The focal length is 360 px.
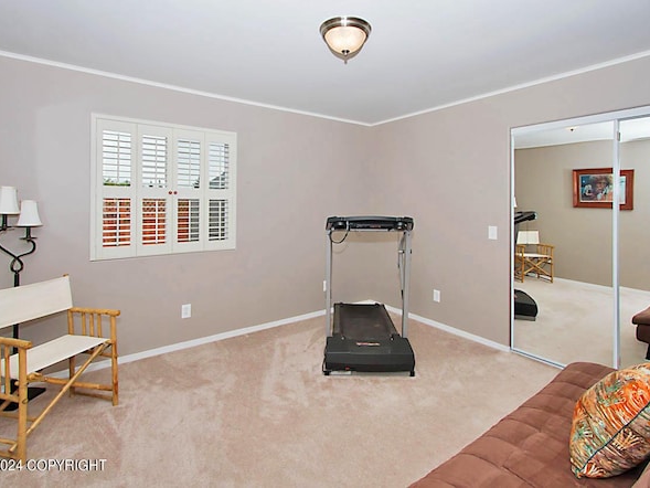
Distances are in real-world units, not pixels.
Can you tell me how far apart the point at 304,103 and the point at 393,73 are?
3.78 feet

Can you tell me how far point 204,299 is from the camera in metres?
3.57

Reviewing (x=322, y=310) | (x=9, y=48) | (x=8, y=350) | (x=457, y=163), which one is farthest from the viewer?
(x=322, y=310)

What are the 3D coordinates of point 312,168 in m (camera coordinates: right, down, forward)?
(-0.14, -0.87, 4.21)

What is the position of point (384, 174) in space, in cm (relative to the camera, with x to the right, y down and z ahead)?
(74, -86, 452)

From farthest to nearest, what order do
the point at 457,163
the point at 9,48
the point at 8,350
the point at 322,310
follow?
the point at 322,310
the point at 457,163
the point at 9,48
the point at 8,350

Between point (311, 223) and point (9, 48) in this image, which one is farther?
point (311, 223)

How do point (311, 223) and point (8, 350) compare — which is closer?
point (8, 350)

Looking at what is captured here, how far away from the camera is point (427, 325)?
4052mm

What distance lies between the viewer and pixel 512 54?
249 centimetres

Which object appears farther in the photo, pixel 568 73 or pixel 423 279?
pixel 423 279

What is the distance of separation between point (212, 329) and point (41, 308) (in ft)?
4.71

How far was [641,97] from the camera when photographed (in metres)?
2.46

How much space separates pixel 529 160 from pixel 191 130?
306 centimetres

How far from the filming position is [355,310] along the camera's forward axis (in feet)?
12.9

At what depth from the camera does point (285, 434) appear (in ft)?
7.27

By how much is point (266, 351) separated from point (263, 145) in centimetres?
208

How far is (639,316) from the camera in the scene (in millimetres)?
2670

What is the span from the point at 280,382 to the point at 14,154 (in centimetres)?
256

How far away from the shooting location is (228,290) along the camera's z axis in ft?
12.2

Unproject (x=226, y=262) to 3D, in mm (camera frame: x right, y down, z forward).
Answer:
(-984, 183, 3677)

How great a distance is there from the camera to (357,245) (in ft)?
15.3

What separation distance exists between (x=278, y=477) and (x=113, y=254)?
87.8 inches
